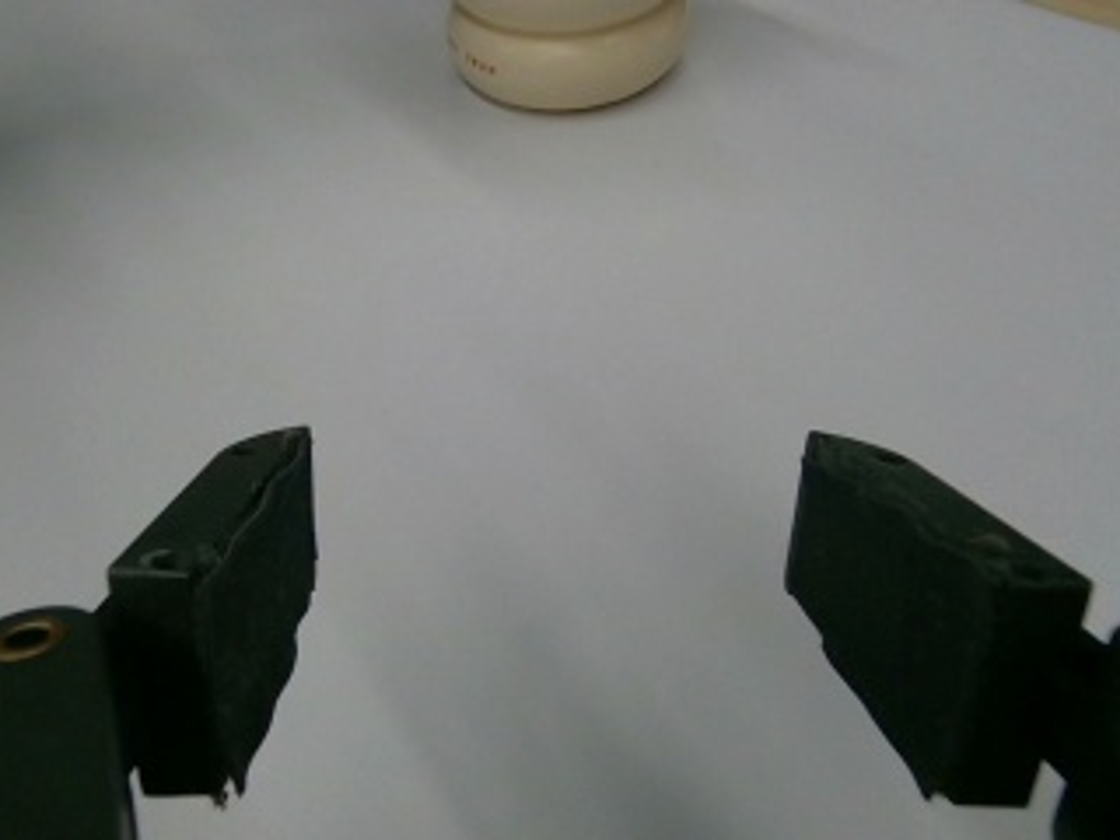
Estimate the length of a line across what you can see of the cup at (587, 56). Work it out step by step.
Actual size ≈ 9.4 cm
Opposite edges: (453, 56), (680, 56)
Size in pixels = 680 − 453 = 227 px
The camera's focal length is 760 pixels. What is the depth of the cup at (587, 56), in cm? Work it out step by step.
Depth = focal length × actual size ÷ size in pixels = 760 × 9.4 ÷ 227 = 31.5 cm
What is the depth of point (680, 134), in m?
0.301
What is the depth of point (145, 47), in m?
0.394
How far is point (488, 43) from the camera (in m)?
0.301
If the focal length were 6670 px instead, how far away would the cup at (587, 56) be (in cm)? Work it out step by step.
Depth = focal length × actual size ÷ size in pixels = 6670 × 9.4 ÷ 227 = 276.2 cm
